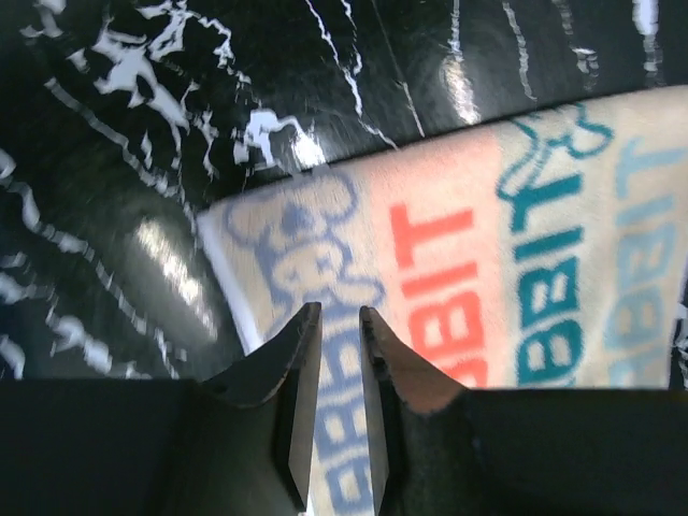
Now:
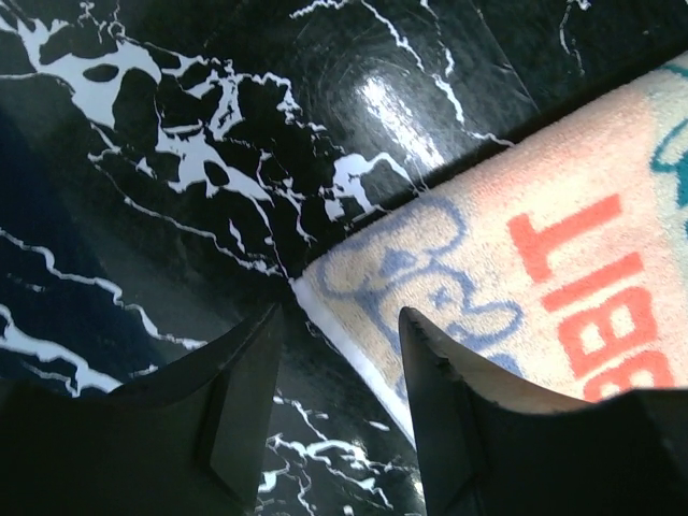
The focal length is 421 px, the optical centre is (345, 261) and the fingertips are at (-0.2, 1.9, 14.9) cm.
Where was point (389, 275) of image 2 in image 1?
[288, 232]
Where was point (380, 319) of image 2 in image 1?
[266, 268]
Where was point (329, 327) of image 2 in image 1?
[220, 264]
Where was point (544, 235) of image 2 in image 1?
[415, 228]
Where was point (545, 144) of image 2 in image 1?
[424, 150]
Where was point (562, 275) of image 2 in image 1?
[421, 267]
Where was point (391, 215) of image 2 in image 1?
[298, 178]
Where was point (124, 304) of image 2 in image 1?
[12, 181]
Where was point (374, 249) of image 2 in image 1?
[278, 202]
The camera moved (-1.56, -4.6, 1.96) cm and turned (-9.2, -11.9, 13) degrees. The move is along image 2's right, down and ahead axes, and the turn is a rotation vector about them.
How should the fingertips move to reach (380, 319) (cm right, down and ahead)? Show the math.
Same point in image 1: (266, 268)
Lens distortion: small
Without the rotation = (266, 268) rotated by (9.2, 11.9, -13) degrees = (349, 208)
Shift in y = 208 - 319 = -111 px
Pixels from centre = 208 - 261 = -53 px
Depth = (focal length · move down - pixels from centre · move ahead) / shift = (421 · (-4.6) - (-53) · 1.96) / (-111) = (-1936.6 - (-103.88)) / (-111) = -1832.72 / (-111) = 16.5 cm
Right of the camera = (x - centre x) · depth / focal length = (380 - 345) · 16.5 / 421 = 1.4 cm
Down from the camera = (y - centre y) · depth / focal length = (319 - 261) · 16.5 / 421 = 2.3 cm
From the fingertips = (right, down, depth) - fingertips = (1.4, 2.3, 16.5) - (-0.2, 1.9, 14.9) = (1.6, 0.4, 1.6) cm
Between the fingers? maybe
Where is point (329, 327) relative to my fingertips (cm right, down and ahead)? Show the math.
Same point in image 1: (220, 264)
Lens distortion: small
Without the rotation = (220, 264) rotated by (9.2, 11.9, -13) degrees = (306, 215)
Shift in y = 215 - 327 = -112 px
Pixels from centre = 215 - 261 = -46 px
Depth = (focal length · move down - pixels from centre · move ahead) / shift = (421 · (-4.6) - (-46) · 1.96) / (-112) = (-1936.6 - (-90.16)) / (-112) = -1846.44 / (-112) = 16.5 cm
Right of the camera = (x - centre x) · depth / focal length = (329 - 345) · 16.5 / 421 = -0.6 cm
Down from the camera = (y - centre y) · depth / focal length = (327 - 261) · 16.5 / 421 = 2.6 cm
From the fingertips = (right, down, depth) - fingertips = (-0.6, 2.6, 16.5) - (-0.2, 1.9, 14.9) = (-0.4, 0.7, 1.6) cm
Between the fingers? maybe
